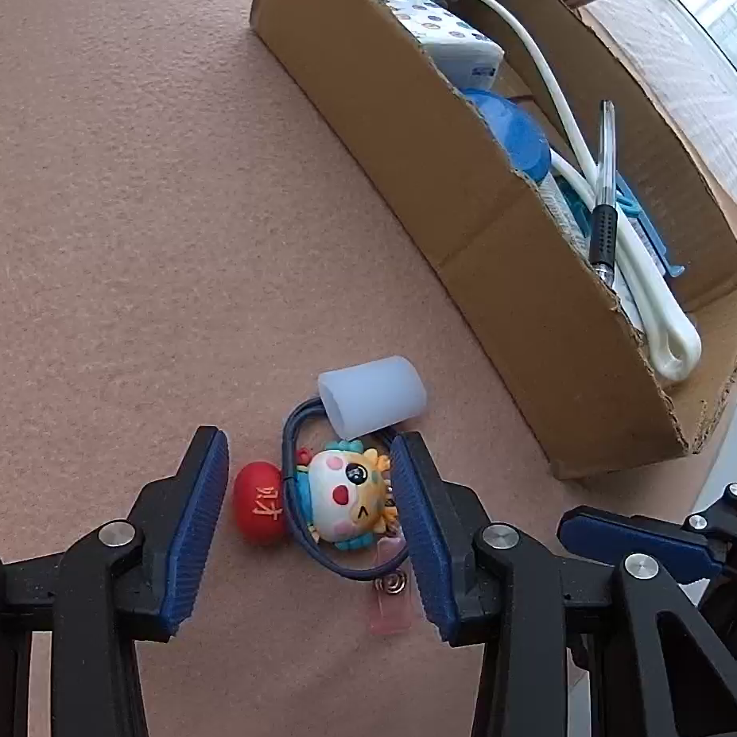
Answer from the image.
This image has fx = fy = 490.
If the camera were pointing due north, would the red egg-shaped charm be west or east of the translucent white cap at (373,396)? west
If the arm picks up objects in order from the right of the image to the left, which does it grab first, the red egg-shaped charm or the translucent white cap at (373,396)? the translucent white cap
